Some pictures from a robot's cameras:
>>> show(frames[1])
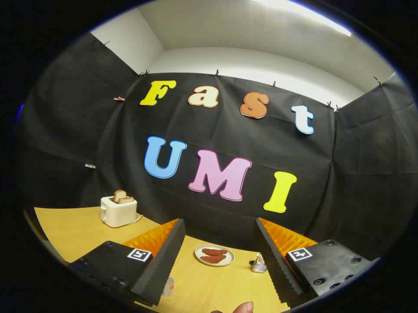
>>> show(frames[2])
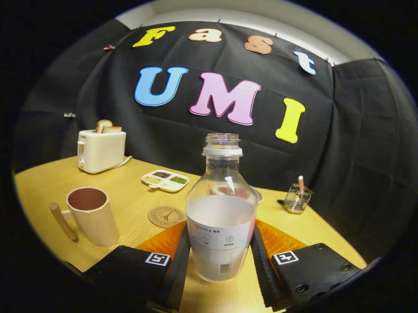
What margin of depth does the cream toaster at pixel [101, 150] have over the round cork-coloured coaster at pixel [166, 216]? 0.164 m
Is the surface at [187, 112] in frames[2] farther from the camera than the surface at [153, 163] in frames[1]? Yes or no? No
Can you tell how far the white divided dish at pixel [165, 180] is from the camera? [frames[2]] 0.427 m
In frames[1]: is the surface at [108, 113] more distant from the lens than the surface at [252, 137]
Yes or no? Yes
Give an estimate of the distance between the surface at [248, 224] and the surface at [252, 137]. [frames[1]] 0.614 m
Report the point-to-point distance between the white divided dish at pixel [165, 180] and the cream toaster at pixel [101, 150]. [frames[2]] 0.283 m
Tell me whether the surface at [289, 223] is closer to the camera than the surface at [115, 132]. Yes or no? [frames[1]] Yes
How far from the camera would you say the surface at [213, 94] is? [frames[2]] 0.681 m
